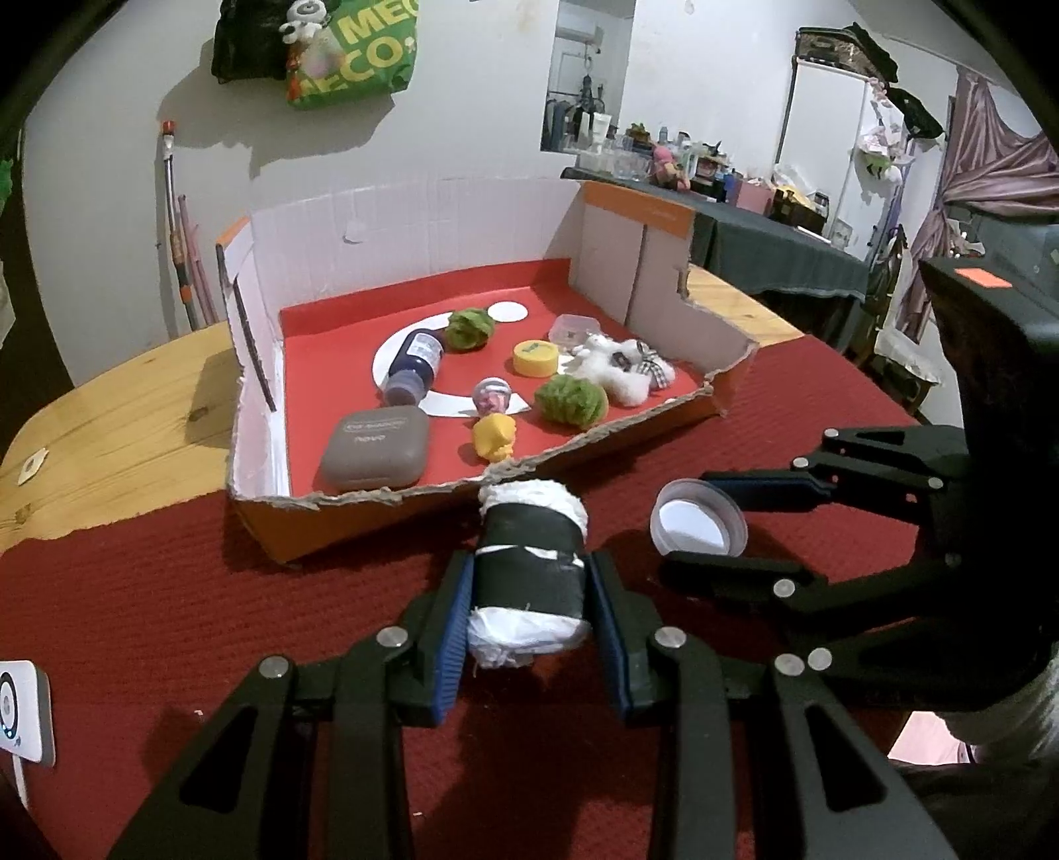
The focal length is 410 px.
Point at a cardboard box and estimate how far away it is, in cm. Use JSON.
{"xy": [371, 513], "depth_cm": 13.5}
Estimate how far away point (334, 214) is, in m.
0.227
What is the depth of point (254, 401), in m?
0.176
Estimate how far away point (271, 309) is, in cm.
24.2
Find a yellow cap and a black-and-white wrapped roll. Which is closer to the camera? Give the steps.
Yellow cap: pixel (535, 355), depth ≈ 24.8 cm
Black-and-white wrapped roll: pixel (529, 568), depth ≈ 10.6 cm
Compare the depths: 10.6 < 24.8
Answer: black-and-white wrapped roll
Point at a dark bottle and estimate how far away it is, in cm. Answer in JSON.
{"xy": [414, 364], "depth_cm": 21.0}
